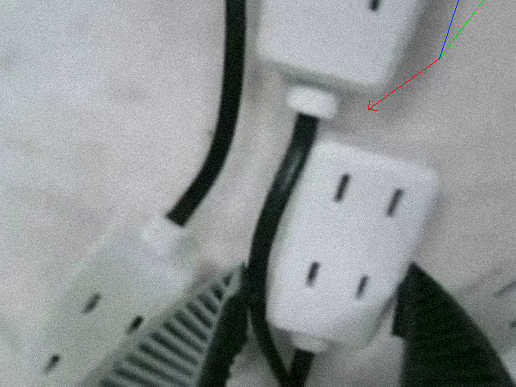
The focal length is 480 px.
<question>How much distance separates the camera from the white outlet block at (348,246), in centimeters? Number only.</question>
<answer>10.4</answer>
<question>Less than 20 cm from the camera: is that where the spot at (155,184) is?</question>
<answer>yes</answer>
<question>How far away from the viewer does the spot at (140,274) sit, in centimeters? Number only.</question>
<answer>11.6</answer>
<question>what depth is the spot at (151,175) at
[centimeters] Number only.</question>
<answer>12.8</answer>
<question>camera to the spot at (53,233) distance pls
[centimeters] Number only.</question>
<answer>13.9</answer>
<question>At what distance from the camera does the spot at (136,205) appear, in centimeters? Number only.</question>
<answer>13.2</answer>
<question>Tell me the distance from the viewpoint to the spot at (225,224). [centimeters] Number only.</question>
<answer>13.1</answer>
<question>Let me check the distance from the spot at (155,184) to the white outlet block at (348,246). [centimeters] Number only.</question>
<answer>5.5</answer>
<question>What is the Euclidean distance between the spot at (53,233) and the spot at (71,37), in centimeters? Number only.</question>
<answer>5.4</answer>
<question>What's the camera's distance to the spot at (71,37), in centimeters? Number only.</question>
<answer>11.8</answer>
